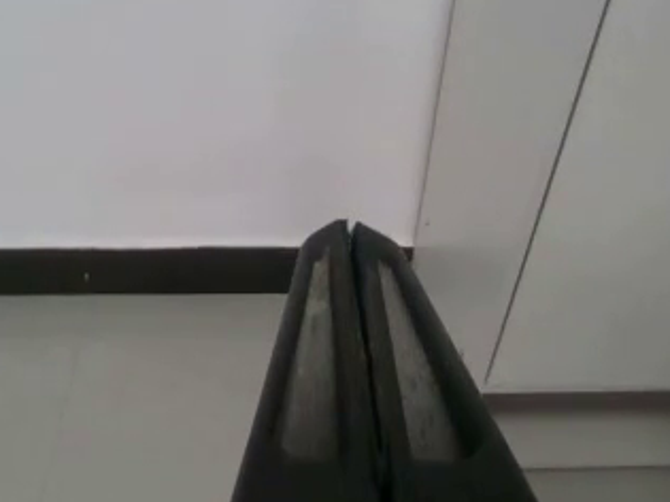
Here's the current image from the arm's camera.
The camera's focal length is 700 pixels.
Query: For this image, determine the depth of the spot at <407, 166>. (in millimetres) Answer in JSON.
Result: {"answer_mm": 690}
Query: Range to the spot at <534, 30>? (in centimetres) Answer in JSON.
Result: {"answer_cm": 42.6}
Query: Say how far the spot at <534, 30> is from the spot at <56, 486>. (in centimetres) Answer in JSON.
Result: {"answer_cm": 53.2}
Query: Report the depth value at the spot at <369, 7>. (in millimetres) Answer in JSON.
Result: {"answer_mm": 587}
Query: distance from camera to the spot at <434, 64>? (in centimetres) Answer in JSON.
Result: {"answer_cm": 62.5}
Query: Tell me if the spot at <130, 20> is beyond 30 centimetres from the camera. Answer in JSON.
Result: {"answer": true}
